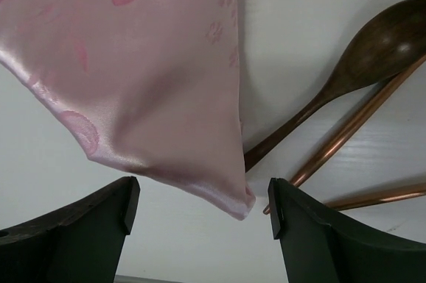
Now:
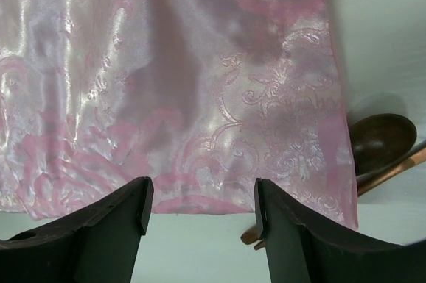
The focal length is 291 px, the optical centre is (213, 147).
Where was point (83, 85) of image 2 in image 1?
out of view
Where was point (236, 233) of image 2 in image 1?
hidden
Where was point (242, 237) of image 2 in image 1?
hidden
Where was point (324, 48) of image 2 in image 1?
out of view
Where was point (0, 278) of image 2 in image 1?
on the gripper
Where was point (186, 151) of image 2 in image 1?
hidden
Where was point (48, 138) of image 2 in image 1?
out of view
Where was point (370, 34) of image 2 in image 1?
out of view
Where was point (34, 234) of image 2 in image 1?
on the gripper
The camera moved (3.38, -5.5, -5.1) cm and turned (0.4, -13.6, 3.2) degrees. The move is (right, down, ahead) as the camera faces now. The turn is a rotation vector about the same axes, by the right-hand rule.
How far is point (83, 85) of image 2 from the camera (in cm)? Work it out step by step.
Match in image 1: out of view, so can't triangulate
Depth: about 22.6 cm
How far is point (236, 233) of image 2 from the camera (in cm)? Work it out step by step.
Match in image 1: hidden, so can't triangulate
Depth: about 25.7 cm
